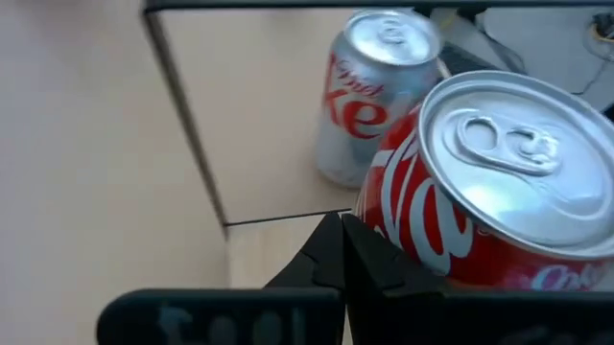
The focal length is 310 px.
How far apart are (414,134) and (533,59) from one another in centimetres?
221.4

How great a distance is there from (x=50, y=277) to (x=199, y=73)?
0.219m

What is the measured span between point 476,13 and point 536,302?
239.5 cm

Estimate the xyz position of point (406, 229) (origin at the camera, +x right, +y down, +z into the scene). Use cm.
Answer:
(2.9, 1.7, 9.4)

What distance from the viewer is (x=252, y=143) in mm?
283

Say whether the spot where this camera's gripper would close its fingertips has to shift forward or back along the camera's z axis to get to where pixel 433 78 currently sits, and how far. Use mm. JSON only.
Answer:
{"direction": "forward", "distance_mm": 66}

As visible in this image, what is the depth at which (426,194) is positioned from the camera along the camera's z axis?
0.294 ft

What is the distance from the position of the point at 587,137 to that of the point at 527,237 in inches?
1.96

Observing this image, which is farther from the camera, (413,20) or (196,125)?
(196,125)

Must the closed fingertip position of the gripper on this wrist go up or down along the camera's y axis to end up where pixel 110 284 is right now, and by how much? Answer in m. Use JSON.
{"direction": "down", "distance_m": 0.056}

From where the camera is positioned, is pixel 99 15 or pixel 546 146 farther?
pixel 99 15

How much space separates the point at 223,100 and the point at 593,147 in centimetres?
28.1

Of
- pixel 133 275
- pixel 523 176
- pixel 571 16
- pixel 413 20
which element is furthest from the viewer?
pixel 571 16

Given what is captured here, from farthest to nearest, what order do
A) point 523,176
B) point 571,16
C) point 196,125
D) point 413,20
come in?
point 571,16 > point 196,125 > point 413,20 > point 523,176

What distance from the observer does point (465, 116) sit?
10.1 cm

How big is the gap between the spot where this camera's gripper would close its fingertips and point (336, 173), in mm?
137

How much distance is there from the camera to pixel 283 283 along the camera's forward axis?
0.199 feet

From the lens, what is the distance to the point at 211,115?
0.296 metres

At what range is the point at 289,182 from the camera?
0.265 m

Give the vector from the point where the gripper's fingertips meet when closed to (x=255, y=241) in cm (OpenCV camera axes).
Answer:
(-4.3, 2.2, 7.6)

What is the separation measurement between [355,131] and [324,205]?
8.2cm

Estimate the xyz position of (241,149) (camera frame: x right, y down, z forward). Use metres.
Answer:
(-0.061, -0.022, 0.279)

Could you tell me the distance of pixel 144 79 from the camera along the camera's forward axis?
31.2 centimetres

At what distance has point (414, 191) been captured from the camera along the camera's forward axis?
0.303 ft

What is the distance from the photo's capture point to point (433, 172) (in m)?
0.088

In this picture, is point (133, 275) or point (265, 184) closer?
point (133, 275)

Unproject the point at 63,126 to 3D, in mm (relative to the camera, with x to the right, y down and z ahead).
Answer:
(-219, -43, 274)
